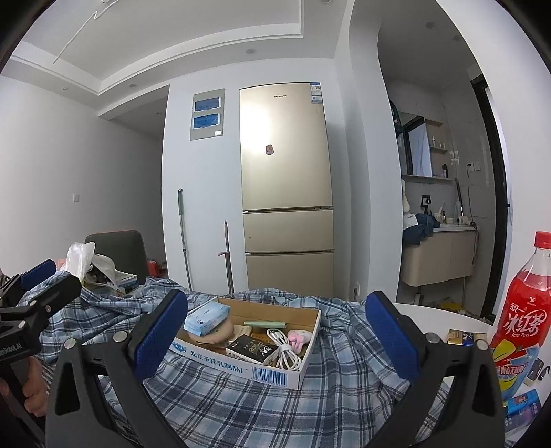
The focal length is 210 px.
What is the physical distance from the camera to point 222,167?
5.617 feet

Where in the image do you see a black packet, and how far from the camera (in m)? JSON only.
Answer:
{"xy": [253, 348], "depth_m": 0.268}

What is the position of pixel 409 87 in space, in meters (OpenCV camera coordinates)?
(1.379, -1.458, 1.454)

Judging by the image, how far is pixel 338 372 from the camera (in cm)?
24.0

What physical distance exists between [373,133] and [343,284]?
4.054ft

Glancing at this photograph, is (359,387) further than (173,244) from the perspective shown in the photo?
No

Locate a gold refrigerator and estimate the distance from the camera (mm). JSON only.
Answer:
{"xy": [286, 186], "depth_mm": 1186}

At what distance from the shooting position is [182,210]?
1777 millimetres

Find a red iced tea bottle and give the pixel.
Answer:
(527, 310)

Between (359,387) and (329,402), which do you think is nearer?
(329,402)

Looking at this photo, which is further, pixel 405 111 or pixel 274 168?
pixel 405 111

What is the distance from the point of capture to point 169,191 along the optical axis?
70.16 inches

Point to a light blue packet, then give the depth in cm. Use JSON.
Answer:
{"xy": [207, 319], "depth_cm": 31.5}

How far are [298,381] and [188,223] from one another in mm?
1783

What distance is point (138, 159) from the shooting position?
9.067 feet

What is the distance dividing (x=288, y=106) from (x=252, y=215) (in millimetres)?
706

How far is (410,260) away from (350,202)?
68.5 cm

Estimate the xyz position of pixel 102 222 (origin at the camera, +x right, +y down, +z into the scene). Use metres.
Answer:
(-2.262, -0.105, 2.098)

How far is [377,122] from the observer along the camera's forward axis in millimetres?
1158

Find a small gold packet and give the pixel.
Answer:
[461, 336]

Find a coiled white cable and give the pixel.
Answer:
[284, 350]

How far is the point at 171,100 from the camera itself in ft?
5.572

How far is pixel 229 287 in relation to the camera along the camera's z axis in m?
1.462
